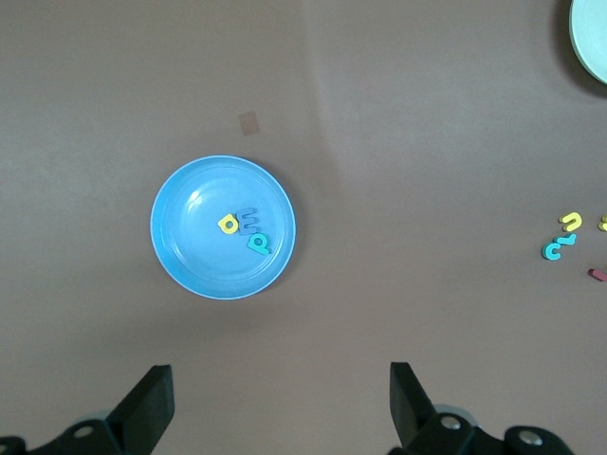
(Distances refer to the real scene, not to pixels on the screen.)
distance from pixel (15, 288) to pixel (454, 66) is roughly 702 millimetres
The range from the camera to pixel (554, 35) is 487 millimetres.
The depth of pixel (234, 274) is 528 millimetres.
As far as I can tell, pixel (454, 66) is 492 millimetres from the camera.
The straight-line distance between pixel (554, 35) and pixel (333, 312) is 483 millimetres.
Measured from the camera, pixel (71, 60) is 492 millimetres away.
